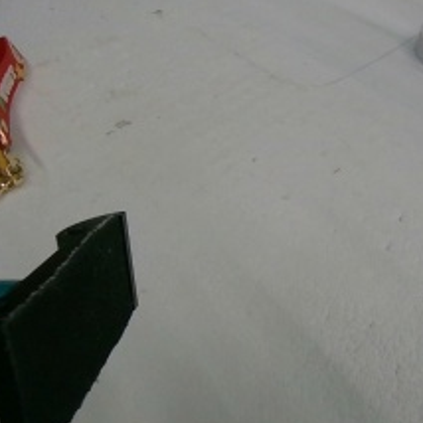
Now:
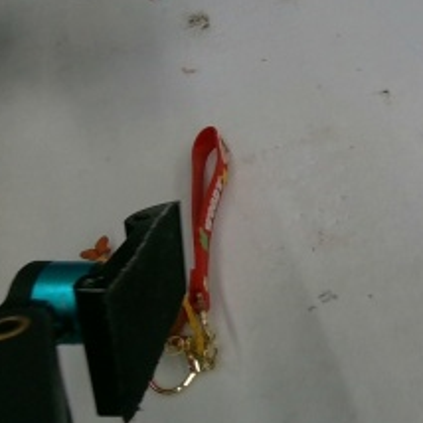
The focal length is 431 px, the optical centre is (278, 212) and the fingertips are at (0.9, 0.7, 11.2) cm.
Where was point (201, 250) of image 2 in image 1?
out of view
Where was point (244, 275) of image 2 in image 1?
[45, 127]
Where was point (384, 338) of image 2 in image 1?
[173, 135]
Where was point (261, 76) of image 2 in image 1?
[50, 17]
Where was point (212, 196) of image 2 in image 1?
[6, 74]
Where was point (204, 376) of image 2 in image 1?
[12, 192]
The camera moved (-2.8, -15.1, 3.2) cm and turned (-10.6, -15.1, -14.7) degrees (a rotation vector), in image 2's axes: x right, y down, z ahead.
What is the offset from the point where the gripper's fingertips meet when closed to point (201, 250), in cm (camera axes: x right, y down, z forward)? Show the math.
Match in image 1: out of view, so can't triangulate
Depth: about 21.0 cm
Right of the camera = (x - centre x) * depth / focal length = (201 - 278) * 21.0 / 431 = -3.8 cm
Down from the camera = (y - centre y) * depth / focal length = (250 - 212) * 21.0 / 431 = 1.9 cm
From the fingertips = (right, down, depth) - fingertips = (-3.8, 1.9, 21.0) - (0.9, 0.7, 11.2) = (-4.7, 1.2, 9.8) cm
Between the fingers? no
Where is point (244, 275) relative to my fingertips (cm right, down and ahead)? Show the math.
Match in image 1: (45, 127)
Lens distortion: small
Corrected for the turn = (45, 127) rotated by (10.6, 15.1, 14.7) degrees = (203, 11)
Shift in y = 11 - 275 = -264 px
Pixels from centre = 11 - 212 = -201 px
Depth = (focal length * move down - pixels from centre * move ahead) / shift = (431 * (-15.1) - (-201) * 3.2) / (-264) = (-6508.1 - (-643.2)) / (-264) = -5864.9 / (-264) = 22.2 cm
Right of the camera = (x - centre x) * depth / focal length = (244 - 278) * 22.2 / 431 = -1.8 cm
Down from the camera = (y - centre y) * depth / focal length = (275 - 212) * 22.2 / 431 = 3.2 cm
From the fingertips = (right, down, depth) - fingertips = (-1.8, 3.2, 22.2) - (0.9, 0.7, 11.2) = (-2.7, 2.5, 11.0) cm
Between the fingers? no
